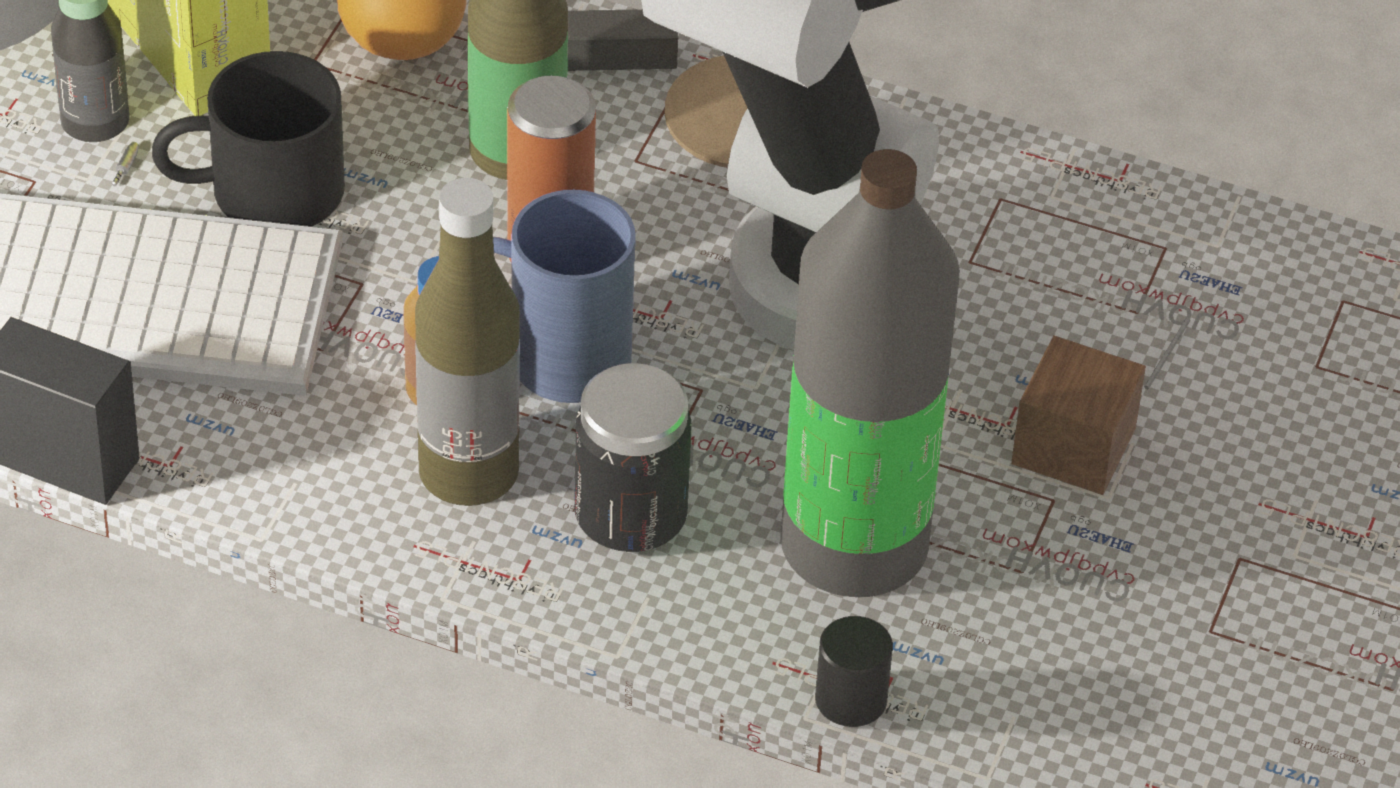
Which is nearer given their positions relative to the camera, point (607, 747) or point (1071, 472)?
point (1071, 472)

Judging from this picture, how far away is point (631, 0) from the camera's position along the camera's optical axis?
400.2cm

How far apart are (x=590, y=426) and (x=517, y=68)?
29.6cm

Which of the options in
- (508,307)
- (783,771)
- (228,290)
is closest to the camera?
(508,307)

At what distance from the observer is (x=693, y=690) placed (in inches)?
99.02

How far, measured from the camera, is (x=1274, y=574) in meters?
2.59

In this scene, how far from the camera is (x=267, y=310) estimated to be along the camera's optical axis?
2677mm

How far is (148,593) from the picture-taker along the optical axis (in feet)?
11.56

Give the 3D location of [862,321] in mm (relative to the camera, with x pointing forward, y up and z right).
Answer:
(2391, 39, 88)

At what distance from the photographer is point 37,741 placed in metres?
3.42

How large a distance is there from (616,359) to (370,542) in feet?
0.63

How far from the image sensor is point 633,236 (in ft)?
8.53

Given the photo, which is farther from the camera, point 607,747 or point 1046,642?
point 607,747

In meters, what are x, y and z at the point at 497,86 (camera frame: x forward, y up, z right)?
(2.722, 0.190, -0.125)

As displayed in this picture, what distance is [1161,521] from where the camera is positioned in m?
2.61

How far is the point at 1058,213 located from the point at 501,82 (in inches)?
14.29

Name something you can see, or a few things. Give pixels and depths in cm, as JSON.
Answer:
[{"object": "block", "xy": [619, 41], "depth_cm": 283.0}, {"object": "cylinder", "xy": [853, 671], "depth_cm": 246.3}]

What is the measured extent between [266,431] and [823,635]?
382mm
